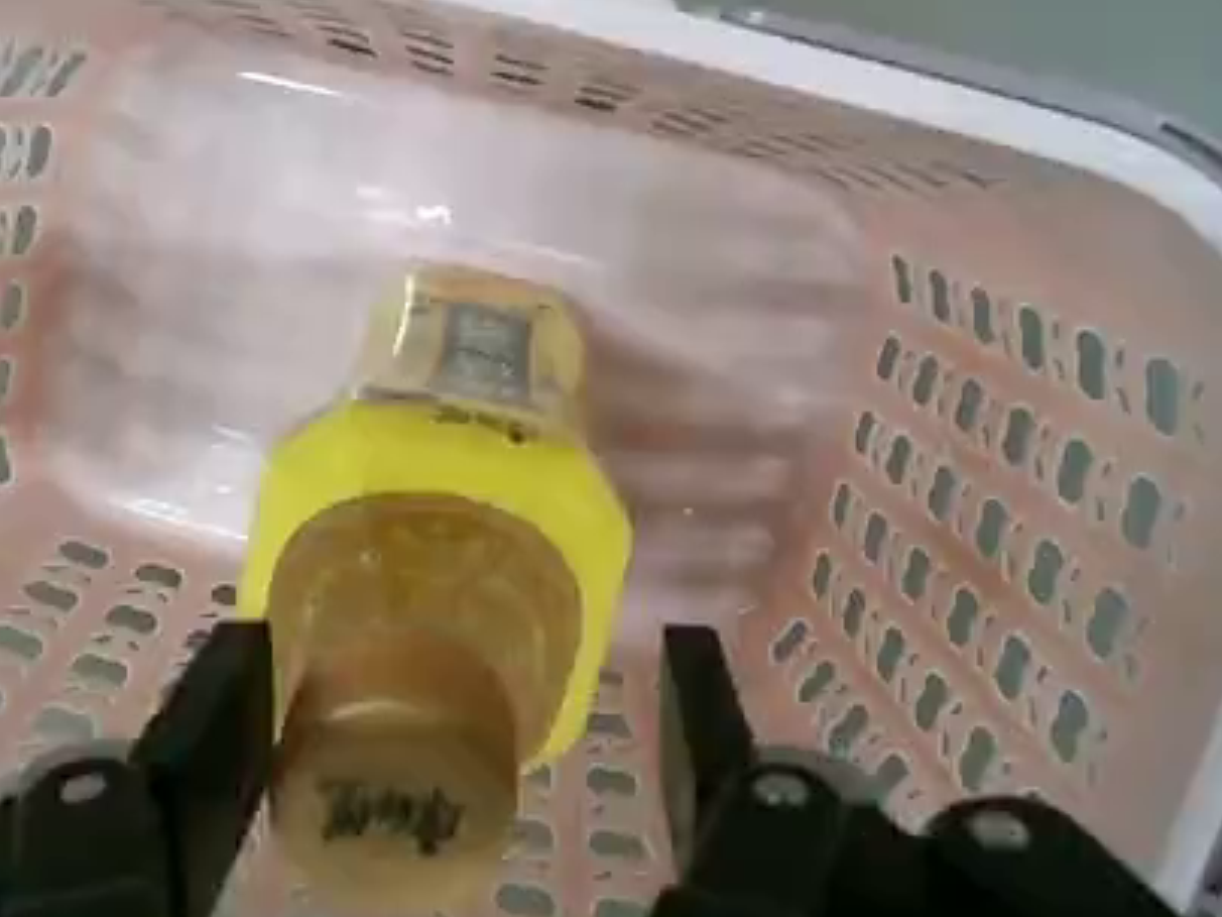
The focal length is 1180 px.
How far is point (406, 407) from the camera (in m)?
0.19
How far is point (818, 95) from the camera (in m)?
0.18
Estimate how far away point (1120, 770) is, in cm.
20.9
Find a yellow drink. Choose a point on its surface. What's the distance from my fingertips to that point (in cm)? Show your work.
Where the fingertips would meet: pixel (469, 676), depth ≈ 15.6 cm
Yellow drink: pixel (440, 522), depth ≈ 17.0 cm
Forward = object depth − fingertip depth = 17.0 − 15.6 = 1.4 cm
Right of the fingertips ≈ -0.5 cm
Down from the fingertips ≈ -1.8 cm
Straight-line distance = √(forward² + right² + down²) = √(1.4² + (-0.5)² + (-1.8)²) = 2.3 cm
